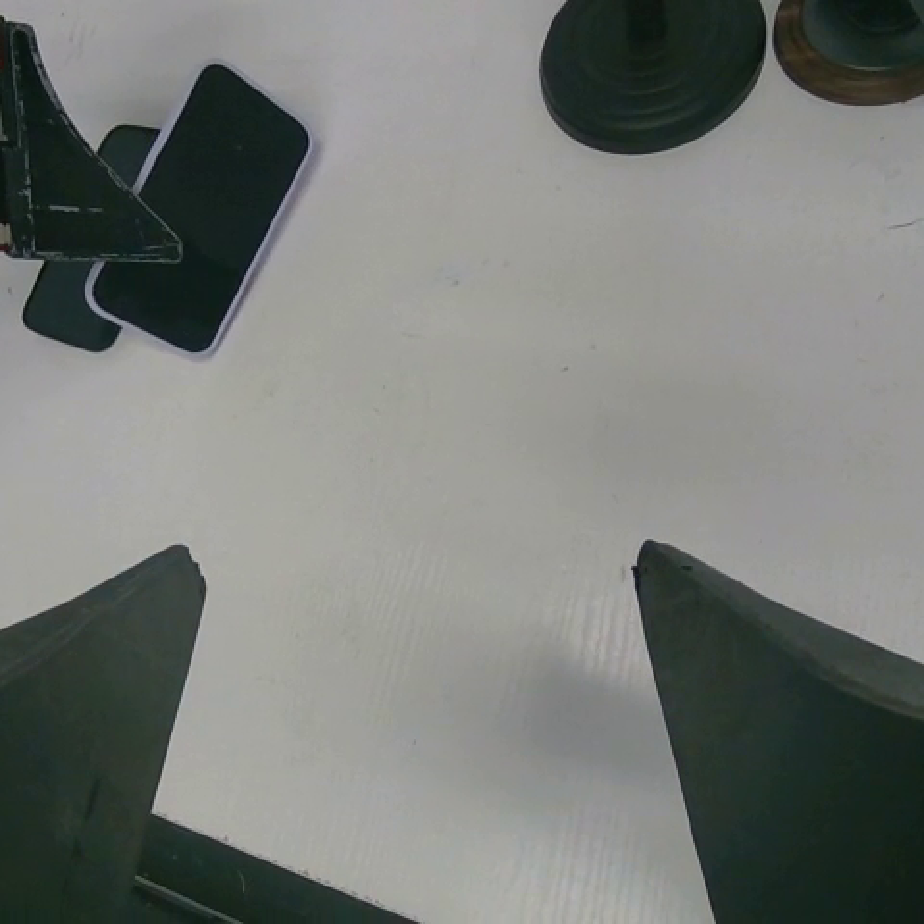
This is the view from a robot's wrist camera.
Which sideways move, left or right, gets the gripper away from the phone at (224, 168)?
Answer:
right
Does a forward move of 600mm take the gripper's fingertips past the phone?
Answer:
yes
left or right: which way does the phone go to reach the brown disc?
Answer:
right
